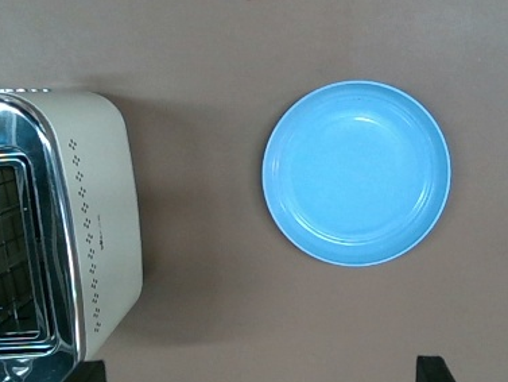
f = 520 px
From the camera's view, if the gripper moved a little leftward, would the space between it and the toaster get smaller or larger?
Smaller.
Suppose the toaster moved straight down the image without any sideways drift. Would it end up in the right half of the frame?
No.
